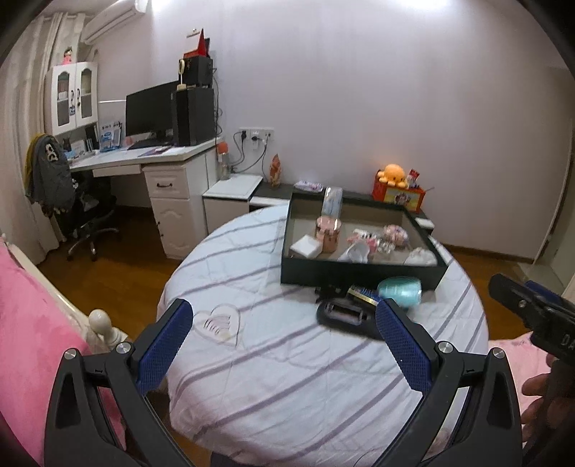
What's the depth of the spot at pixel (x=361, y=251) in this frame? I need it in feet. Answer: 1.1
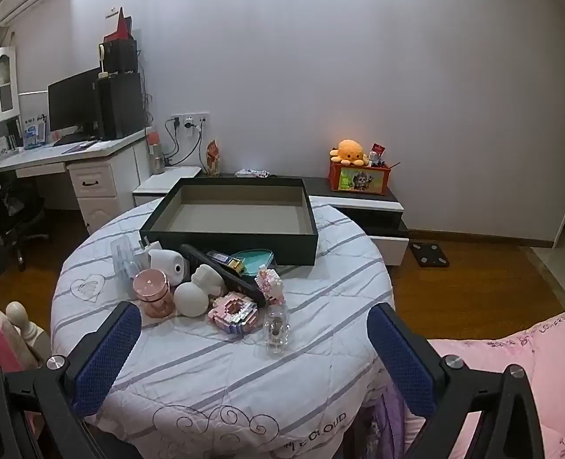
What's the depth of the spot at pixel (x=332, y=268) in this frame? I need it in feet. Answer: 1.4
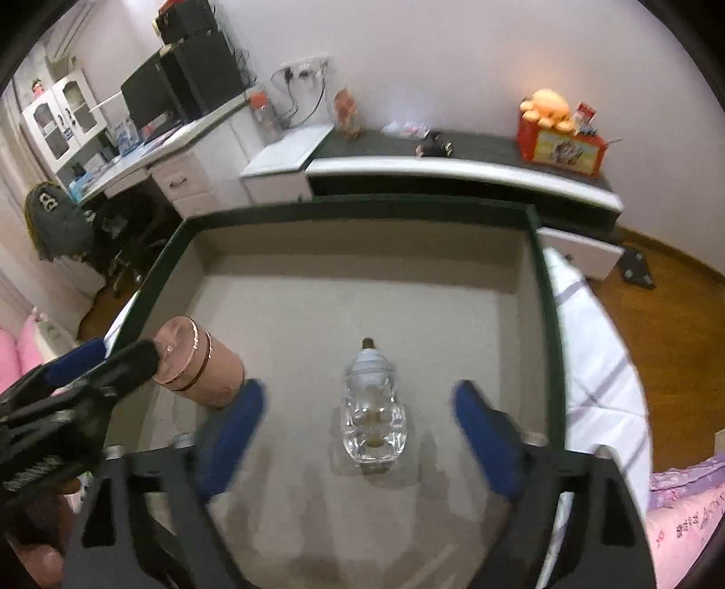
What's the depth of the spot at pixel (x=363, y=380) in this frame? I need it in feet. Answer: 0.4
